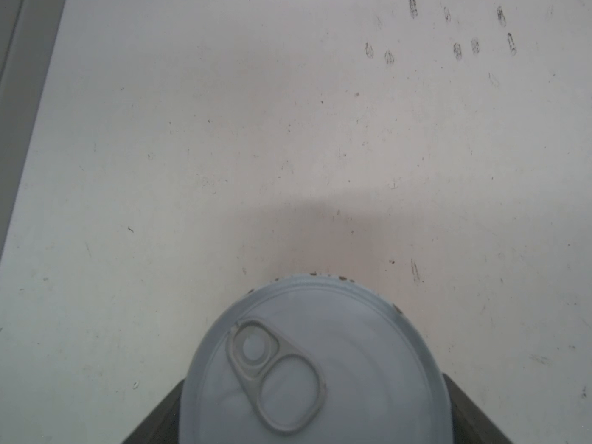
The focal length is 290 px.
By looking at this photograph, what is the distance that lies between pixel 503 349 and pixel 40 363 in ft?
0.752

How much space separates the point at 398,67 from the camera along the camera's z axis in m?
0.170

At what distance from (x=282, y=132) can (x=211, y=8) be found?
10.1 cm

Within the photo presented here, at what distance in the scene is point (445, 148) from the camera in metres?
0.154

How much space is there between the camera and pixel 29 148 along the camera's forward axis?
0.599ft

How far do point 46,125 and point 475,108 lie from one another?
10.12 inches

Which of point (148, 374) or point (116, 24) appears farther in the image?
point (116, 24)

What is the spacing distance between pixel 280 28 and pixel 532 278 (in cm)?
19.5

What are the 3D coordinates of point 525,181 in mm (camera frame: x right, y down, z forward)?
(120, -20, 145)

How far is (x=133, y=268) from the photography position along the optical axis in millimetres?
153

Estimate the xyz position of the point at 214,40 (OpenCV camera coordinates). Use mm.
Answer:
(-51, -107, 189)

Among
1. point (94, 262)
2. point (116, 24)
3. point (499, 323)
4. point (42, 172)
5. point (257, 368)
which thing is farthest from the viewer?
point (116, 24)

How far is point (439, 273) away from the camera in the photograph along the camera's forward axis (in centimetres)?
13.8

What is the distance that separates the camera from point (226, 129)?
0.170m

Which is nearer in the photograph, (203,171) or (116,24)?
(203,171)

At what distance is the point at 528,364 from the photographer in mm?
124

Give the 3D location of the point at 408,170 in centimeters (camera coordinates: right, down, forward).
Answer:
(6.2, -2.6, 15.3)

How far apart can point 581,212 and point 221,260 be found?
0.185 metres

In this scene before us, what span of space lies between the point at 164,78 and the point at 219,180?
77mm

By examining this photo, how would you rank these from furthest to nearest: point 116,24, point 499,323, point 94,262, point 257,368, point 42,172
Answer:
point 116,24 → point 42,172 → point 94,262 → point 499,323 → point 257,368

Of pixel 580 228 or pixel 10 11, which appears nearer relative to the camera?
pixel 580 228

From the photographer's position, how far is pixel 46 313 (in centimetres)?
15.2

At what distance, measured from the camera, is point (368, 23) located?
0.592 feet
